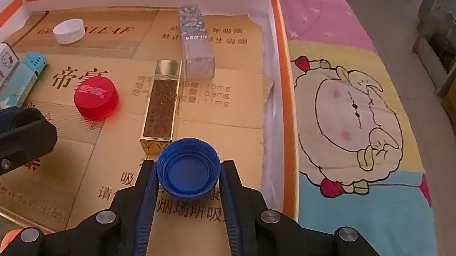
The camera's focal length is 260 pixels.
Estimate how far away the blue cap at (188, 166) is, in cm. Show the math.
Actual size ≈ 3.0 cm
Endpoints: (188, 138), (188, 199)
Size in pixels = 199 - 138 = 61 px
Distance = focal length × actual size / size in pixels = 260 × 3.0 / 61 = 12.8 cm
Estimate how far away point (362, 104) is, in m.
0.167
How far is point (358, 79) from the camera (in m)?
0.183
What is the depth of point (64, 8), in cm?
26.7
